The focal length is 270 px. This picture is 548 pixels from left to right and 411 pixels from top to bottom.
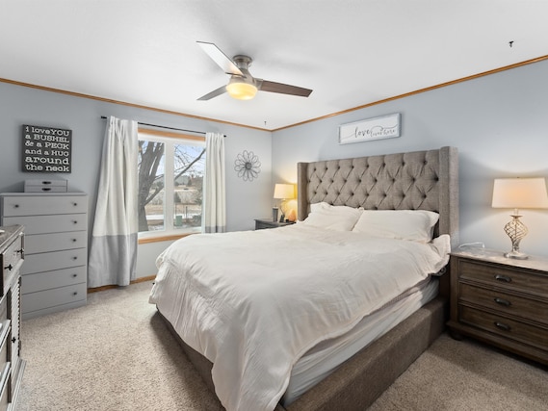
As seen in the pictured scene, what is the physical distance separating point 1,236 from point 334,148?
3490 millimetres

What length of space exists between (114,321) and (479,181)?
3.75 meters

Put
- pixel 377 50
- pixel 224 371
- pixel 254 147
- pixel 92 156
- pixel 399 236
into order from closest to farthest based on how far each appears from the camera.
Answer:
pixel 224 371 → pixel 377 50 → pixel 399 236 → pixel 92 156 → pixel 254 147

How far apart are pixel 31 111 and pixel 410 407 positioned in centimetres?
435

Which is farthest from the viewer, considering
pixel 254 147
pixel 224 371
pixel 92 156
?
pixel 254 147

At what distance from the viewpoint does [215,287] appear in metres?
1.53

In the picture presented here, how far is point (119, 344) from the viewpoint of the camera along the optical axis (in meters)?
2.29

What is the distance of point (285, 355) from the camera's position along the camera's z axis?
1.16 m

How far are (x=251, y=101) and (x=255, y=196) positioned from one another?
6.14 feet

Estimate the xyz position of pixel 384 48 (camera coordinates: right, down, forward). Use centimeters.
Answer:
(88, -124, 211)

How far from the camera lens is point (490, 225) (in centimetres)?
243

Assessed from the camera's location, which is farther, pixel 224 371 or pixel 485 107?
pixel 485 107

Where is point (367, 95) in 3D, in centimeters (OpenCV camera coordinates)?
(110, -129, 315)

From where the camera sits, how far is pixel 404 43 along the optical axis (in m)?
2.03

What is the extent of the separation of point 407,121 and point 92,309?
4.03 metres

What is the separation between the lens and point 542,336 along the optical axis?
5.86 feet

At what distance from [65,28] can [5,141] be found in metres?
1.76

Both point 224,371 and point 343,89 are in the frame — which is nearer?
point 224,371

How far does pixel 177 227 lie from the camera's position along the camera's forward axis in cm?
424

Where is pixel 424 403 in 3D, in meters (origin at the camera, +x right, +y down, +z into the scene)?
(0.89, 1.18, 1.57)

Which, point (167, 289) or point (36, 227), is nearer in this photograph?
point (167, 289)

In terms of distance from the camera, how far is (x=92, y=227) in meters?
3.46

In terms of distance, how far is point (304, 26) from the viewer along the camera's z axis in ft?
6.12
